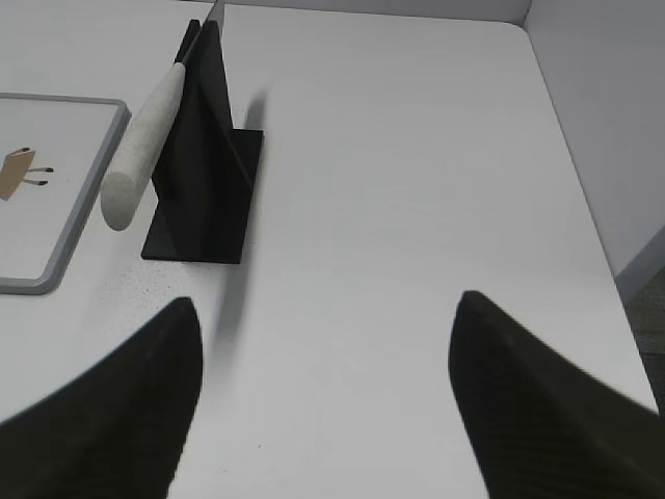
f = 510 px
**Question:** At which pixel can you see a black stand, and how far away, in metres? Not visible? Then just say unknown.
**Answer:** [207, 156], 0.396m

